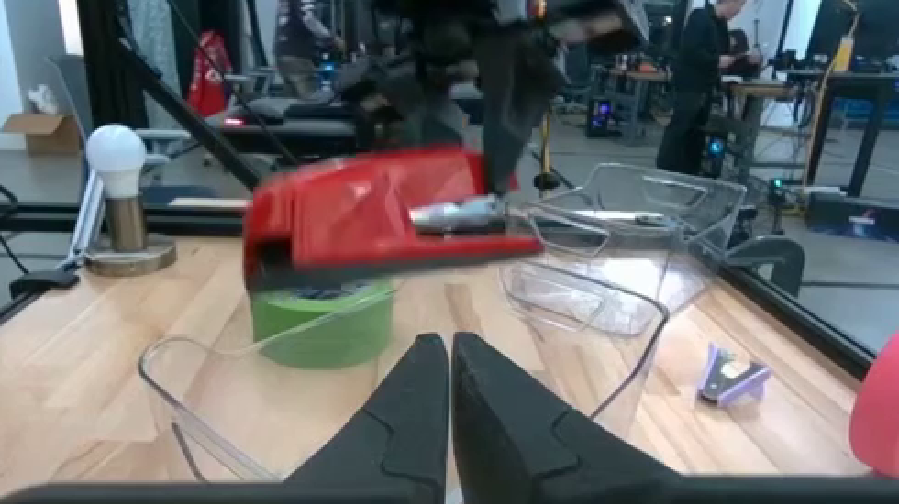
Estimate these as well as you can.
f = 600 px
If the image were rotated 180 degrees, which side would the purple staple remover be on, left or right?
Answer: left
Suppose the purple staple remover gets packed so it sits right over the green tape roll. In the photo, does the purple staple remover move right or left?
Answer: left
